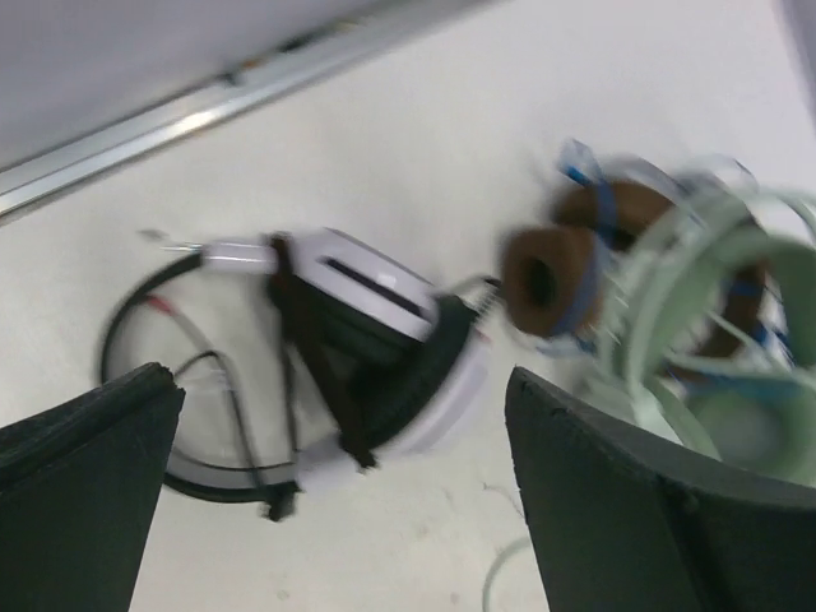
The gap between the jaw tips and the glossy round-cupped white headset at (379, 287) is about 5 inches.
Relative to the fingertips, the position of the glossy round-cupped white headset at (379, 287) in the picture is higher.
